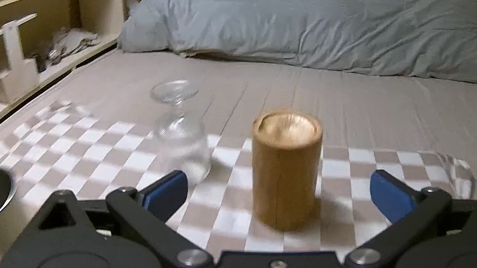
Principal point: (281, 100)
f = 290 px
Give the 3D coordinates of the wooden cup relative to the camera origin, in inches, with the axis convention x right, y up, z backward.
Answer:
(0.2, -2.7, -10.5)
